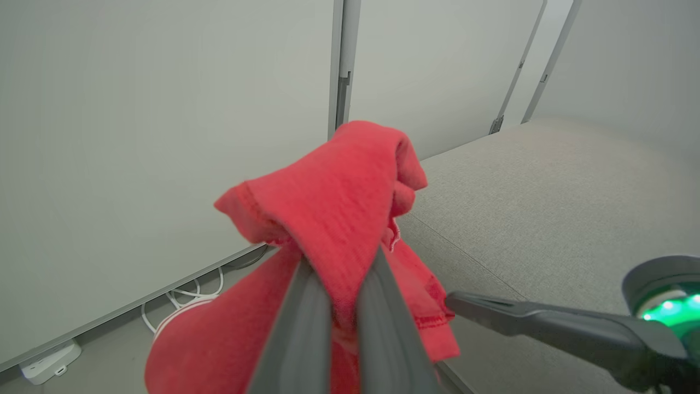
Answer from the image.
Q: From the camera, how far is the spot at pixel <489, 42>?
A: 38.8 inches
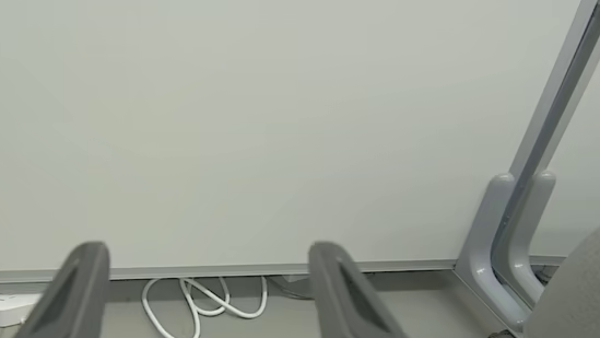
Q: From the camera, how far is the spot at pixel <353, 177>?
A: 30.4 inches
